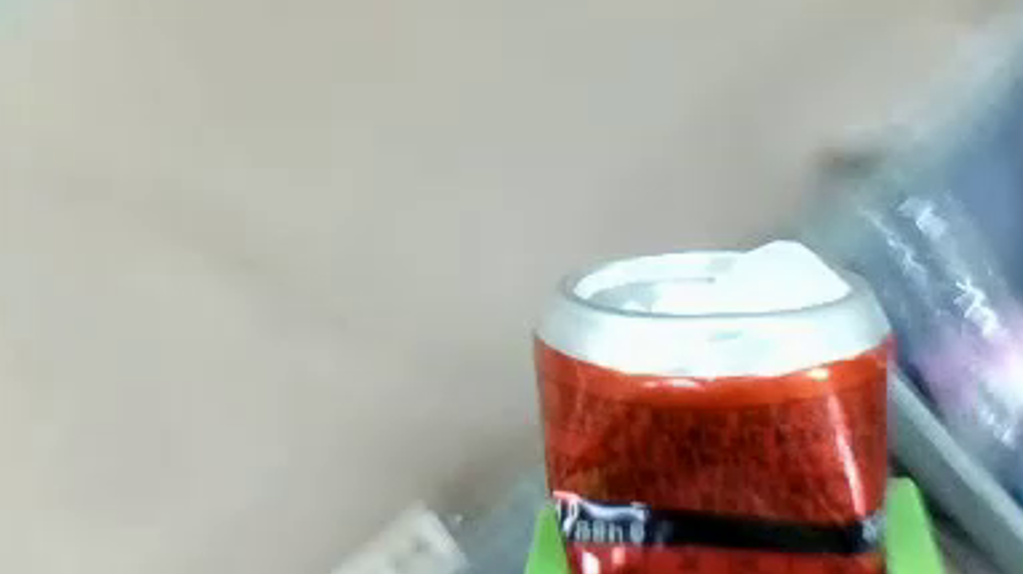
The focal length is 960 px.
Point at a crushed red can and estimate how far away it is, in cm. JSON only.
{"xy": [714, 385], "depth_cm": 11.6}
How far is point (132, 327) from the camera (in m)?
0.373
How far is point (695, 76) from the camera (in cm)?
43.9
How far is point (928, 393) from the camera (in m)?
0.381
